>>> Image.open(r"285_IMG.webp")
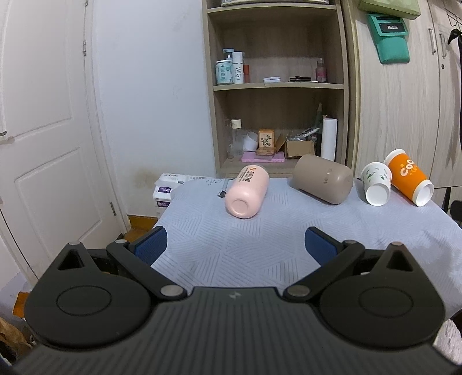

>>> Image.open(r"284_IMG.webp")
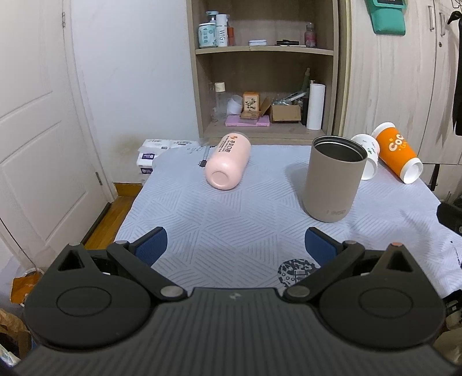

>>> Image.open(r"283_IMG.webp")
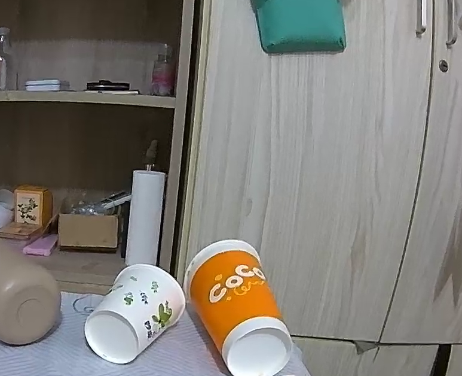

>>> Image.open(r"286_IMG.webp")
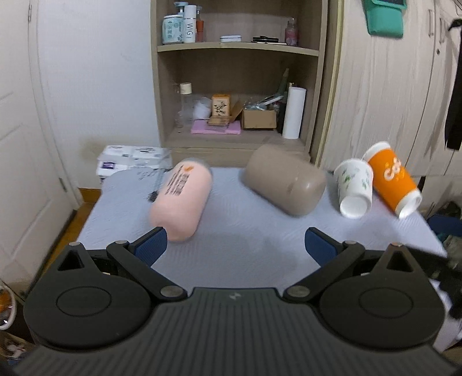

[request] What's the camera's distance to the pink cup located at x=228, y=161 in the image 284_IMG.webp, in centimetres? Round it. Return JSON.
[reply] {"estimate_cm": 33}
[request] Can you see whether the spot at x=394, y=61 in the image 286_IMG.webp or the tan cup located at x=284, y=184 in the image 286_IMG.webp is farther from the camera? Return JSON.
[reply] {"estimate": "spot at x=394, y=61 in the image 286_IMG.webp"}
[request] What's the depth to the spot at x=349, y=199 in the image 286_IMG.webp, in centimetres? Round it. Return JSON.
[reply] {"estimate_cm": 29}
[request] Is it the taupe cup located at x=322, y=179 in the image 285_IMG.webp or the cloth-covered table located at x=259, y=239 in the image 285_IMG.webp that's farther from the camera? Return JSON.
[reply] {"estimate": "taupe cup"}
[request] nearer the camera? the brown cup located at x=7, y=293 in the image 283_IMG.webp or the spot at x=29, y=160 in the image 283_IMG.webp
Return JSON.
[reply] {"estimate": "brown cup located at x=7, y=293 in the image 283_IMG.webp"}
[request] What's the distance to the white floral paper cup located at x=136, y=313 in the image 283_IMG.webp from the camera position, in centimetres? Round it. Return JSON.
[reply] {"estimate_cm": 35}
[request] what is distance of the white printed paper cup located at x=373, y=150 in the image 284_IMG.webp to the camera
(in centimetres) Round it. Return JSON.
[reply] {"estimate_cm": 36}
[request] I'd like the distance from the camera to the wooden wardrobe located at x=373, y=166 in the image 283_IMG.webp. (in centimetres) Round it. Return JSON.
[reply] {"estimate_cm": 72}
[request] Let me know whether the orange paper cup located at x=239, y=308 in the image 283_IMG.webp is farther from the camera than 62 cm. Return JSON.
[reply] {"estimate": false}
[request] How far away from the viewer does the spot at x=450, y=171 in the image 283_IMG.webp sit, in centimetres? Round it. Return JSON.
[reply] {"estimate_cm": 75}
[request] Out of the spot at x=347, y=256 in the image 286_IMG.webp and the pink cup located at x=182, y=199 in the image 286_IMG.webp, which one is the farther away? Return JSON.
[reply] {"estimate": "pink cup located at x=182, y=199 in the image 286_IMG.webp"}
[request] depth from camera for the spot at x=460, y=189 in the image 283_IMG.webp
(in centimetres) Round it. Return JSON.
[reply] {"estimate_cm": 76}
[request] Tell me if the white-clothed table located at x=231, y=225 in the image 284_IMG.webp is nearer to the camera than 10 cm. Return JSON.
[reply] {"estimate": false}
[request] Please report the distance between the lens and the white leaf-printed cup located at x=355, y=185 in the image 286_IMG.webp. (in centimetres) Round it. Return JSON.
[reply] {"estimate_cm": 29}
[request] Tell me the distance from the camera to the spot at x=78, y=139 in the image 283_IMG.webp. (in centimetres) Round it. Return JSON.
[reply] {"estimate_cm": 98}
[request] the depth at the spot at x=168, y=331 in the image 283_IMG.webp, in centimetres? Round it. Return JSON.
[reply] {"estimate_cm": 43}
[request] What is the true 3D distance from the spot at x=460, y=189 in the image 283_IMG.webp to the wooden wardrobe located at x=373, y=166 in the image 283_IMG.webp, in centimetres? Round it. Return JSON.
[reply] {"estimate_cm": 20}
